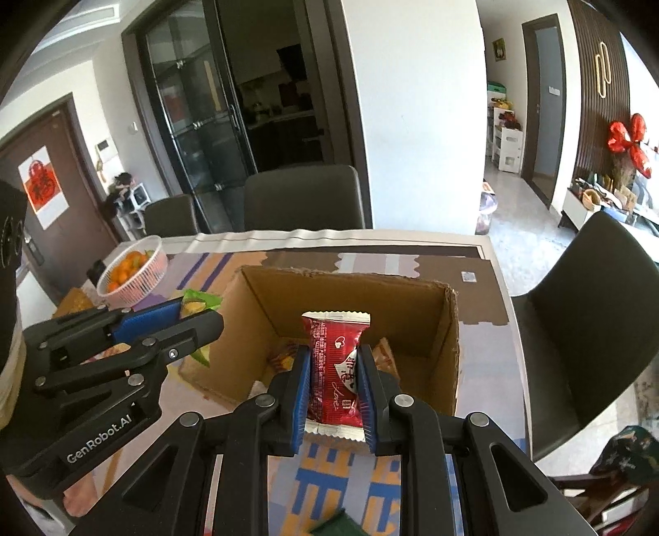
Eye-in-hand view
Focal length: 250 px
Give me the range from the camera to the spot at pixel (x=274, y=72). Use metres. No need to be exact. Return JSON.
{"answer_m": 2.51}
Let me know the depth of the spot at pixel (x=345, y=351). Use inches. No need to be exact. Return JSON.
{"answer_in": 4}
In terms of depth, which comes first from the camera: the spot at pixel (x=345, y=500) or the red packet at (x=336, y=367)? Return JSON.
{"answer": "red packet at (x=336, y=367)"}
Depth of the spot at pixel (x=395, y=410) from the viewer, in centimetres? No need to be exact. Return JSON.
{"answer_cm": 7}
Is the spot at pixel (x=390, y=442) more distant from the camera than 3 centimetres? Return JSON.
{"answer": true}
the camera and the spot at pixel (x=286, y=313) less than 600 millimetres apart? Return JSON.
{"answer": true}
